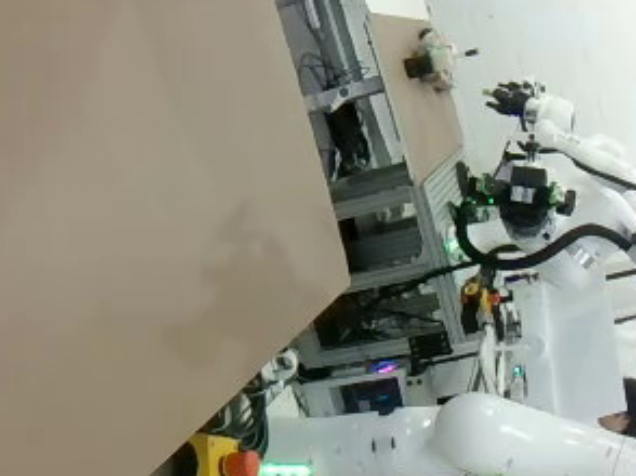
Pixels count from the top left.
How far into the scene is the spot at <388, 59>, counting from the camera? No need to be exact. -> The spot at <388, 59> sits about 263 cm away.
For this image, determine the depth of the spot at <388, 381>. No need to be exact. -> About 314 cm.
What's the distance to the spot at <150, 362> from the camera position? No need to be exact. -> The depth is 73 cm.
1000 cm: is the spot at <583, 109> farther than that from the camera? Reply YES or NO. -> NO.
